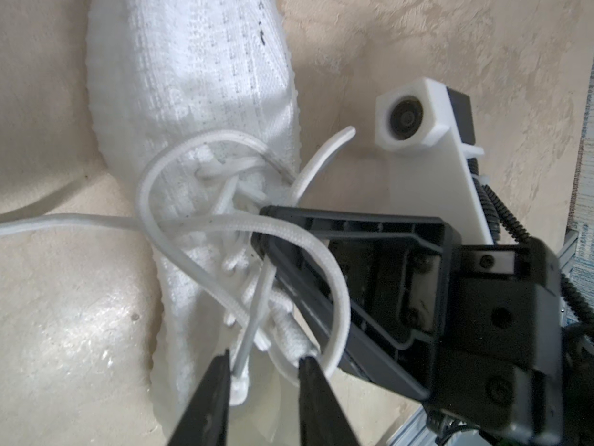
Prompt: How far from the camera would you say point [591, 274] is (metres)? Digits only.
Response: 0.62

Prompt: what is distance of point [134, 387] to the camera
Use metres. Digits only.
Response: 0.17

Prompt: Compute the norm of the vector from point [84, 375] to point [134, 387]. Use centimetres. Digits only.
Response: 3

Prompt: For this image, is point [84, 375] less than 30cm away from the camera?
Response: yep

